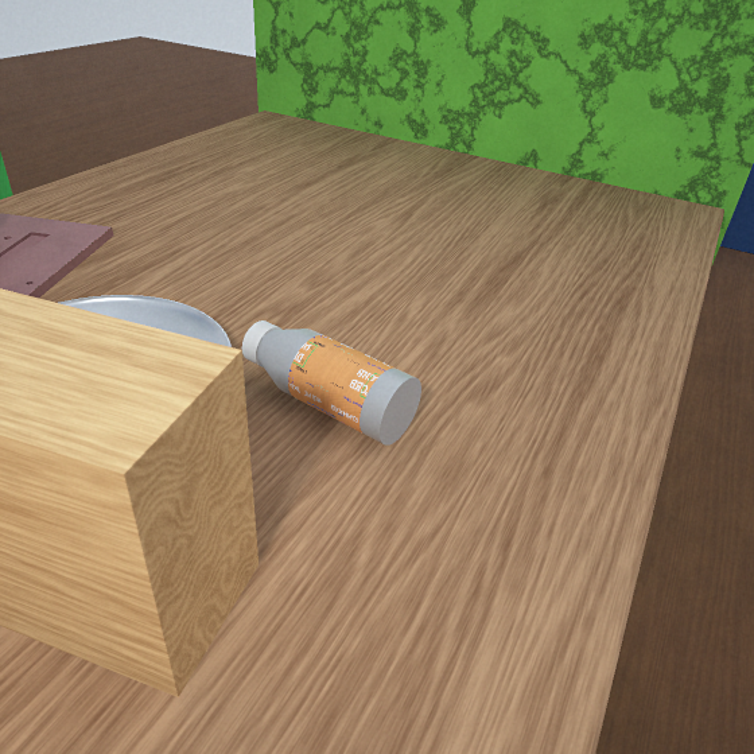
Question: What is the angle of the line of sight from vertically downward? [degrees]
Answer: 54 deg.

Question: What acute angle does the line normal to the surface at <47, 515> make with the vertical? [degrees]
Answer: 90 deg.

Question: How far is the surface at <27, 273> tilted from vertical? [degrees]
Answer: 90 deg.

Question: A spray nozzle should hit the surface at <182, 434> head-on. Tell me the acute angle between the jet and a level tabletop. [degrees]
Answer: 0 deg.

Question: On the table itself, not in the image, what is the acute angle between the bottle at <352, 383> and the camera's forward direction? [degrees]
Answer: 57 deg.

